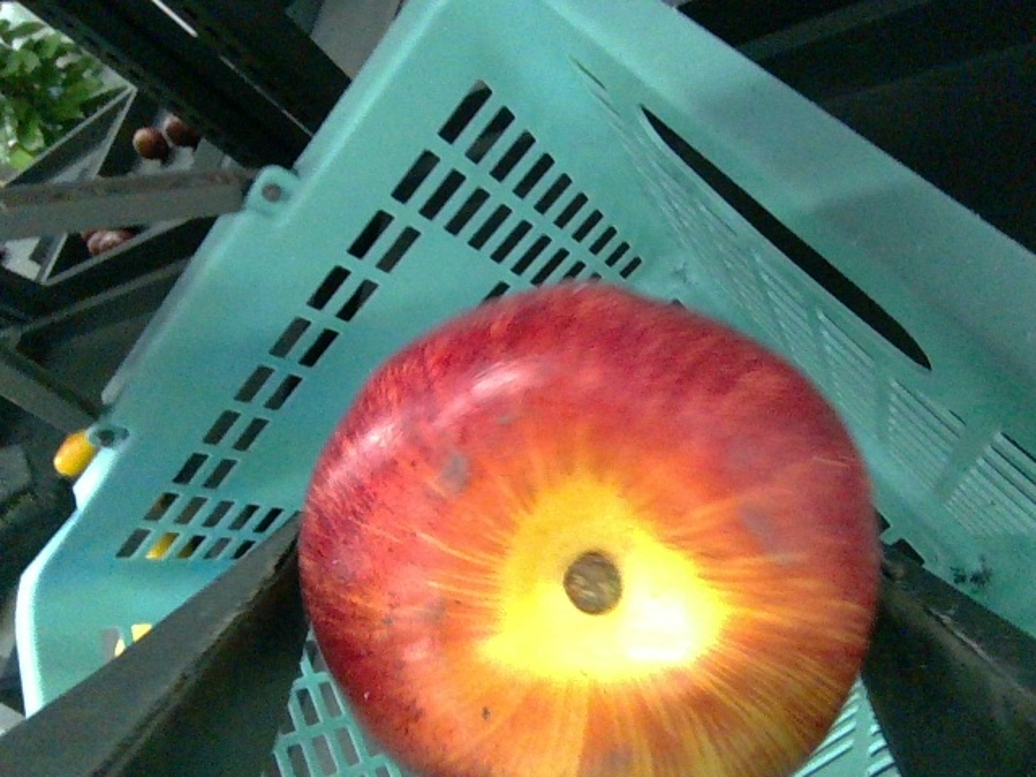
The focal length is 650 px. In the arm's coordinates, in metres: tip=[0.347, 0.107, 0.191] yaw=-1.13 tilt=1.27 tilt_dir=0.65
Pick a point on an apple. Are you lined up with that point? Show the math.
Apple: at (588, 541)
Spot straight below the gripper: (568, 540)
Gap right in the image ≈ 0.015 m
Gap up in the image ≈ -0.015 m
Image right, in the arm's axes = (cos(yaw), sin(yaw)) = (cos(-1.13), sin(-1.13)) = (0.427, -0.904)
Image up, in the arm's axes = (-sin(yaw), cos(yaw)) = (0.904, 0.427)
Move = gap right × image right + gap up × image up = 0.015 × (0.427, -0.904) + (-0.015) × (0.904, 0.427) = (-0.007, -0.020) m
Target = tip + move = (0.347, 0.107) + (-0.007, -0.020) = (0.340, 0.087) m
Distance to move = √((-0.007)² + (-0.020)²) = 0.021 m
Lined up (within 0.02 m)? 0.021 ≥ 0.02, so no
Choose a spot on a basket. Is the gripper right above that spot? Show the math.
Basket: at (512, 146)
Spot straight below the gripper: (568, 540)
Gap right in the image ≈ -0.043 m
Gap up in the image ≈ 0.216 m
Image right, in the arm's axes = (cos(yaw), sin(yaw)) = (cos(-1.13), sin(-1.13)) = (0.427, -0.904)
Image up, in the arm's axes = (-sin(yaw), cos(yaw)) = (0.904, 0.427)
Move = gap right × image right + gap up × image up = -0.043 × (0.427, -0.904) + 0.216 × (0.904, 0.427) = (0.177, 0.131) m
Target = tip + move = (0.347, 0.107) + (0.177, 0.131) = (0.524, 0.238) m
Distance to move = √(0.177² + 0.131²) = 0.220 m
Lined up (within 0.02 m)? 0.220 ≥ 0.02, so no
